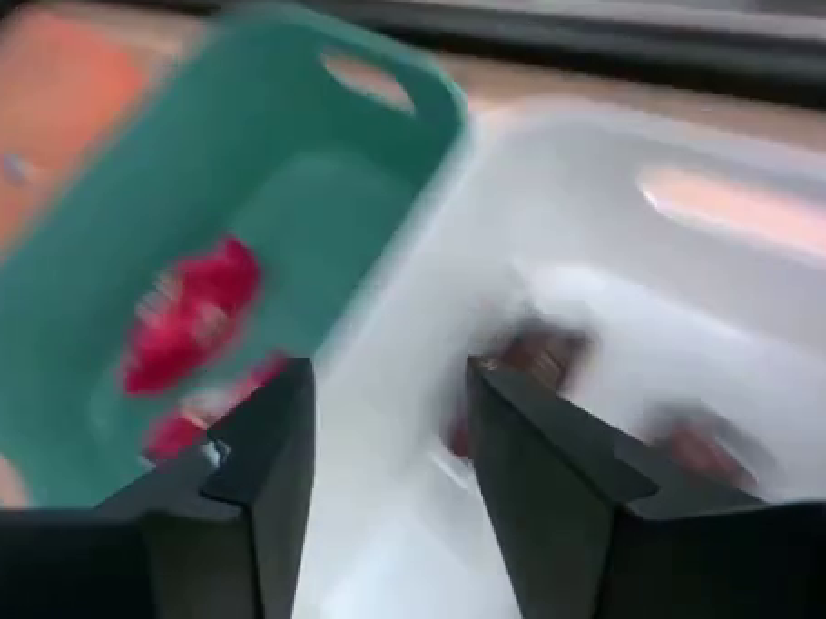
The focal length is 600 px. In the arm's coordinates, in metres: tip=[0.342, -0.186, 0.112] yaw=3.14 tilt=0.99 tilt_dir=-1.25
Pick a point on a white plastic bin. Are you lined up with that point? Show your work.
White plastic bin: pixel (728, 249)
Going straight down, the gripper lands at: (526, 504)
Offset right in the picture: about 0.071 m
Offset up in the picture: about 0.053 m
Picture right, in the arm's axes = (cos(yaw), sin(yaw)) = (cos(3.14), sin(3.14)) = (-1.000, 0.002)
Picture up, in the arm's axes = (-sin(yaw), cos(yaw)) = (-0.002, -1.000)
Move = offset right * picture right + offset up * picture up = 0.071 * (-1.000, 0.002) + 0.053 * (-0.002, -1.000) = (-0.071, -0.053) m
Goal = tip + move = (0.342, -0.186) + (-0.071, -0.053) = (0.271, -0.239) m
Distance to move = sqrt((-0.071)^2 + (-0.053)^2) = 0.089 m
Lined up (within 0.02 m)? 0.089 >= 0.02, so no
